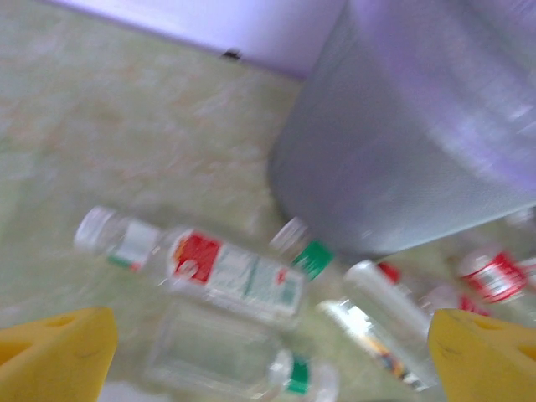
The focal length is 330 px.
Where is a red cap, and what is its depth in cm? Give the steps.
Position in the image: (389, 271)
Endpoints: (381, 262), (398, 280)
Apparent size = sqrt((398 - 381)^2 + (280 - 262)^2) = 25 px
Physical size: about 2.6 cm
Depth = focal length * physical size / apparent size = 330 * 2.6 / 25 = 34.3 cm
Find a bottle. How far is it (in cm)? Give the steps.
Position in the image: (190, 261)
Endpoints: (80, 225), (302, 299)
Apparent size = sqrt((302 - 80)^2 + (299 - 225)^2) = 234 px
Physical size: about 20.0 cm
Depth = focal length * physical size / apparent size = 330 * 20.0 / 234 = 28.2 cm
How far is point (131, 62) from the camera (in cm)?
41.9
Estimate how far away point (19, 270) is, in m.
0.282
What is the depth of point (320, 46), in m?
0.480
